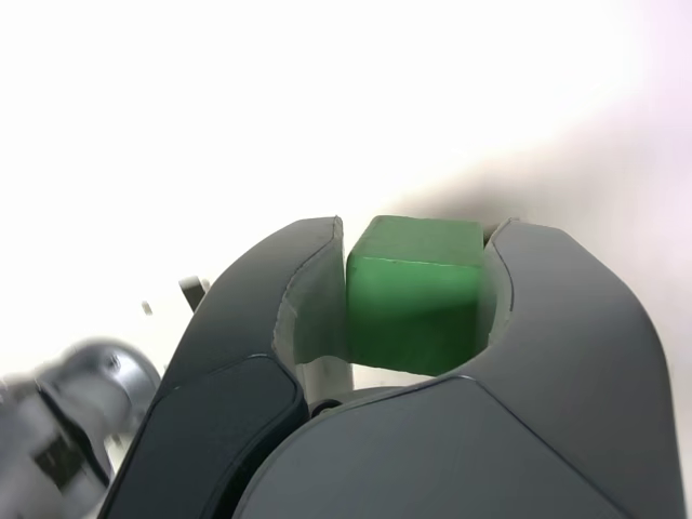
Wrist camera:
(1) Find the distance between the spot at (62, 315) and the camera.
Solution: 15.5 inches
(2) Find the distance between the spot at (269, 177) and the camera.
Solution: 13.2 inches
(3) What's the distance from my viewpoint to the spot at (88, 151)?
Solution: 13.5 inches
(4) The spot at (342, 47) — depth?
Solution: 11.8 inches
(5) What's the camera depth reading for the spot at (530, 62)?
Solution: 11.5 inches
